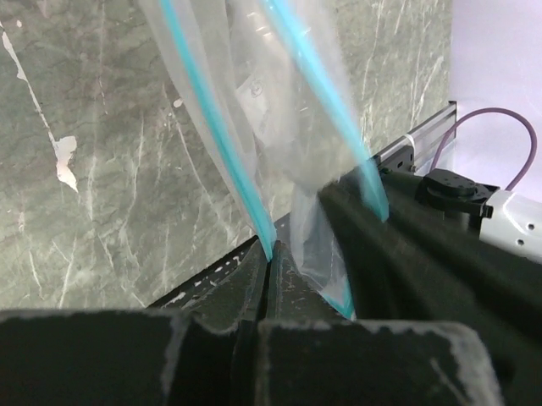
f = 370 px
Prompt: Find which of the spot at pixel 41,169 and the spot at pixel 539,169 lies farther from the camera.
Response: the spot at pixel 539,169

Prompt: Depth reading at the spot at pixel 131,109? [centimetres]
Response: 24 centimeters

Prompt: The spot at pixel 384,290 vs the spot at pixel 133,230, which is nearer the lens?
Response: the spot at pixel 384,290

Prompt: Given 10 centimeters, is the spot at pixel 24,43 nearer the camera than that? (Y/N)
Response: N

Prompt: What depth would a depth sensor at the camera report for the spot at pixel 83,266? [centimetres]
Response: 24 centimeters

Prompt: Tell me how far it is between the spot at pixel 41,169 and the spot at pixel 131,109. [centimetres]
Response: 6 centimeters

